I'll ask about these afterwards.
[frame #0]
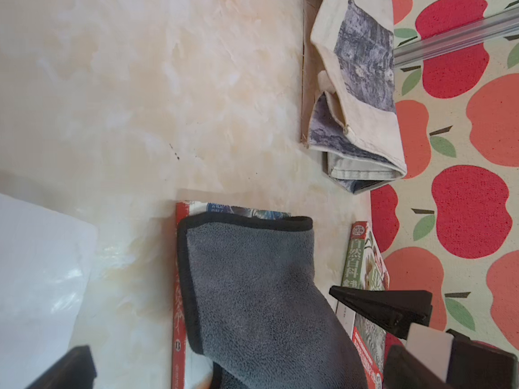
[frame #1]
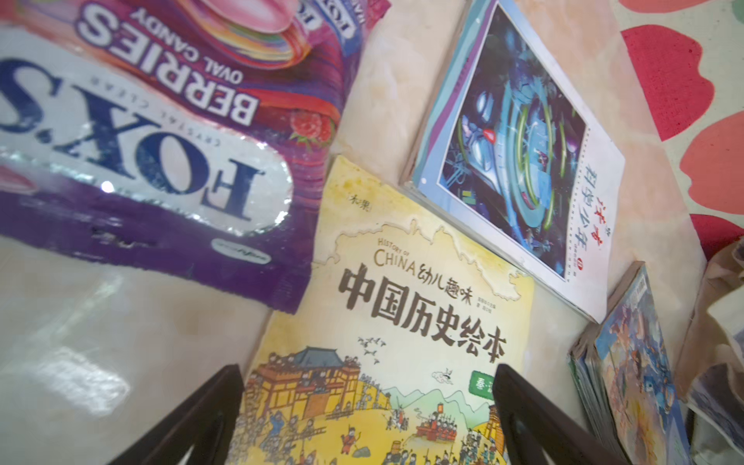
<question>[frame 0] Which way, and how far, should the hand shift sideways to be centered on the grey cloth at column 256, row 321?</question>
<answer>0.5 in to the right</answer>
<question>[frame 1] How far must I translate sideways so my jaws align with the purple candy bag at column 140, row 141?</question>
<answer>2.9 in to the left</answer>
